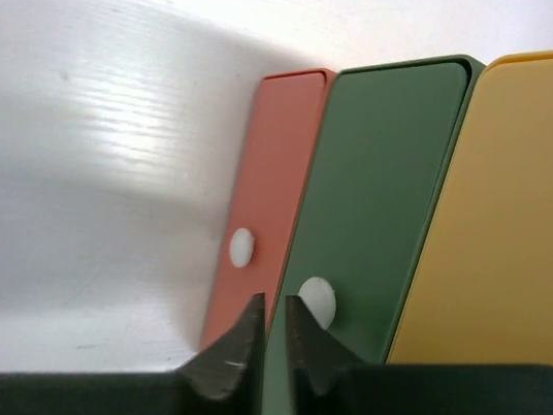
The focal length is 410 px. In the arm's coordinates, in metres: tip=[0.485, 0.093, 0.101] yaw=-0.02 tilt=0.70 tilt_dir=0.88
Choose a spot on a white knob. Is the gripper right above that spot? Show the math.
White knob: at (317, 292)
Where the gripper would land: (187, 228)
Offset right in the image ~ 0.021 m
Offset up in the image ~ -0.002 m
Image right, in the arm's axes = (cos(yaw), sin(yaw)) = (cos(-0.02), sin(-0.02)) = (1.000, -0.020)
Image up, in the arm's axes = (-sin(yaw), cos(yaw)) = (0.020, 1.000)
Move = offset right * image right + offset up * image up = 0.021 * (1.000, -0.020) + (-0.002) * (0.020, 1.000) = (0.021, -0.002) m
Target = tip + move = (0.485, 0.093) + (0.021, -0.002) = (0.506, 0.091) m
Length of the move = sqrt(0.021**2 + (-0.002)**2) = 0.021 m
Lined up (within 0.02 m)? 0.021 >= 0.02, so no
